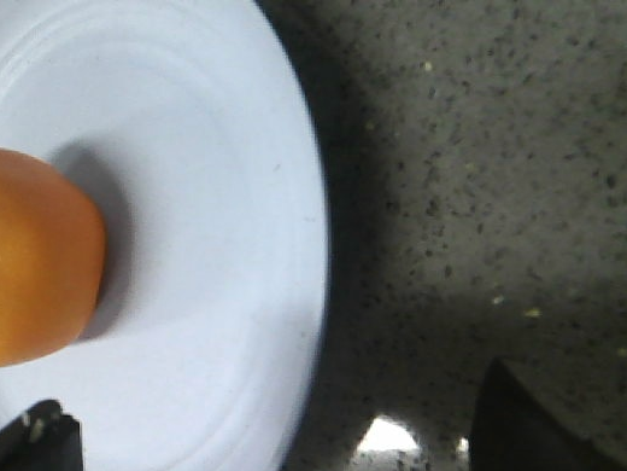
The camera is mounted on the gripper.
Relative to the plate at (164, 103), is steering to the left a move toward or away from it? toward
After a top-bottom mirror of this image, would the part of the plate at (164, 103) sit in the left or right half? left
